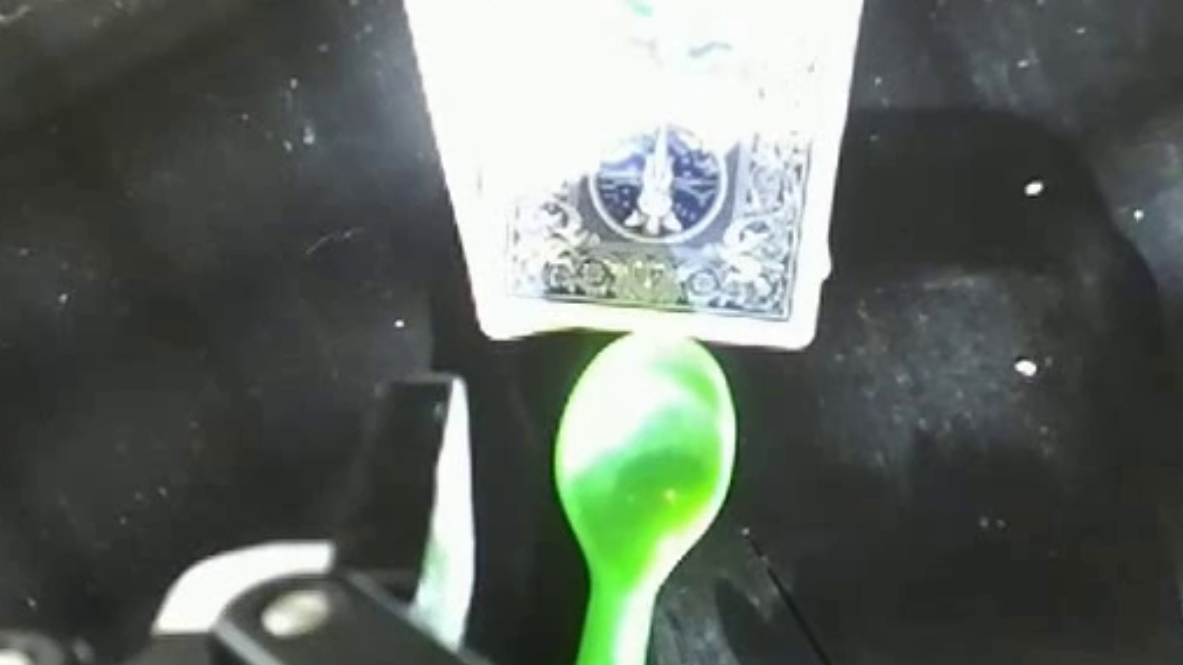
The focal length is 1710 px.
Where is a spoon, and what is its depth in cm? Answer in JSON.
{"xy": [649, 472], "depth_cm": 31.2}
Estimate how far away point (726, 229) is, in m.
0.31
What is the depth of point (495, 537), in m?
0.34
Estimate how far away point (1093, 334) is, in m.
0.32
